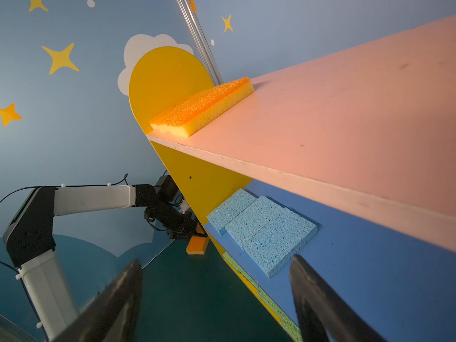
If the blue board near (410, 285) were knocked straight sideways toward the farther of the photo's left and right edges, which edge would it head for, left or right? Answer: left
Would the horizontal pixel coordinate of the centre be smaller than that of the blue board near (410, 285)? Answer: yes
